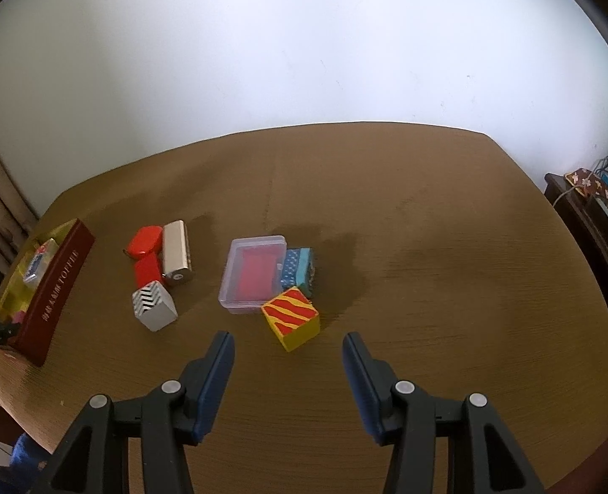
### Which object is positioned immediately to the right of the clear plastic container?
A blue patterned block is immediately to the right of the clear plastic container.

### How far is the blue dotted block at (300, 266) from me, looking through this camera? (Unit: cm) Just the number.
20.5

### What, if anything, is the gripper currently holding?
Nothing at all

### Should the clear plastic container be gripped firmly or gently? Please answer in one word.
Gently

